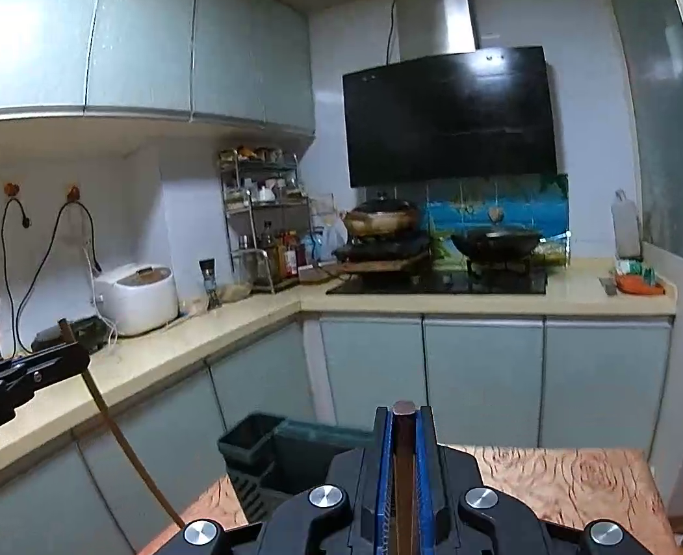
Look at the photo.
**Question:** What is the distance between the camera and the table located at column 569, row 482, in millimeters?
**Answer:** Maybe 426 mm.

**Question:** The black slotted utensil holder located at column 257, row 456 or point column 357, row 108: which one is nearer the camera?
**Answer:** The black slotted utensil holder located at column 257, row 456 is closest.

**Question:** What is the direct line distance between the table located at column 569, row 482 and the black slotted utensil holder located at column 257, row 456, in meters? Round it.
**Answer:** Somewhere around 0.41 m.

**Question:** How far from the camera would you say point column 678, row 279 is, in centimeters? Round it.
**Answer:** Looks like 78 cm.

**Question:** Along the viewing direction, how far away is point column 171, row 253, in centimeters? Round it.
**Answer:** Approximately 136 cm.

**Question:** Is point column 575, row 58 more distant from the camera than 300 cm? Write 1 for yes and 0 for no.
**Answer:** 0

